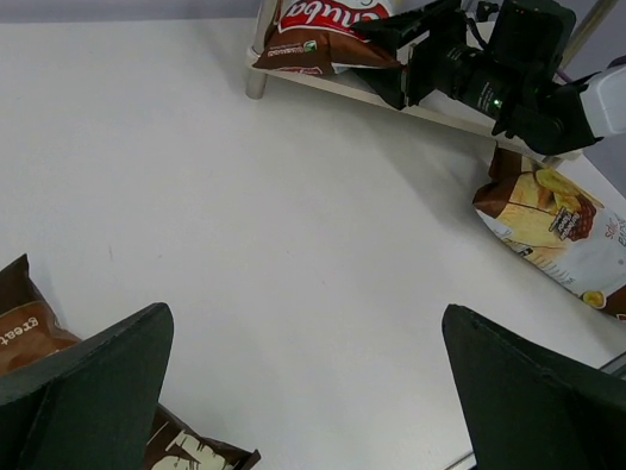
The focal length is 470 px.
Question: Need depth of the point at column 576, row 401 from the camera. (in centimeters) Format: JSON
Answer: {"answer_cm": 7.4}

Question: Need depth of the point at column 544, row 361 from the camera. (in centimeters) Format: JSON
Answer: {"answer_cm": 9.4}

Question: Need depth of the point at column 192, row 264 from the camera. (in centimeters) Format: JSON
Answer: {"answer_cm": 47.4}

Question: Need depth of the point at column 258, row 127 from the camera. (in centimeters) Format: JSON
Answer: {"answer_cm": 62.1}

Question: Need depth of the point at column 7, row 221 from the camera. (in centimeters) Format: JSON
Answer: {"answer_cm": 44.9}

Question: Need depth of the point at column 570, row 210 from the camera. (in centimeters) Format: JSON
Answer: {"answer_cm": 55.8}

